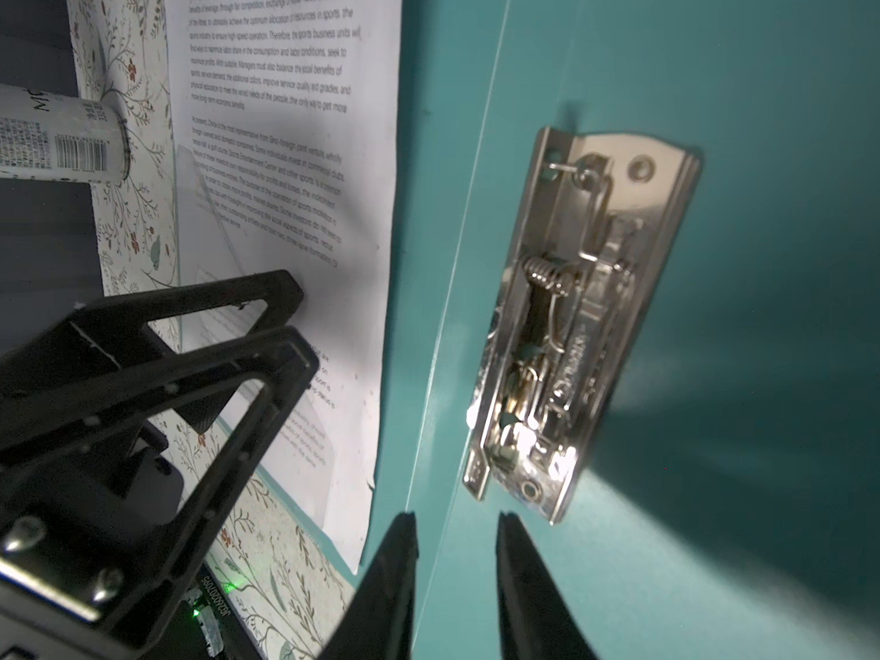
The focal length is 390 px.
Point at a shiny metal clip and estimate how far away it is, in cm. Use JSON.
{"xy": [606, 193], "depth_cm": 9.2}
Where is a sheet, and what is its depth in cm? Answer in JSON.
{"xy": [282, 46], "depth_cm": 16.2}
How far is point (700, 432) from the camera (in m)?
0.088
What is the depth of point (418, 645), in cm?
17.0
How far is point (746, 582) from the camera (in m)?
0.087
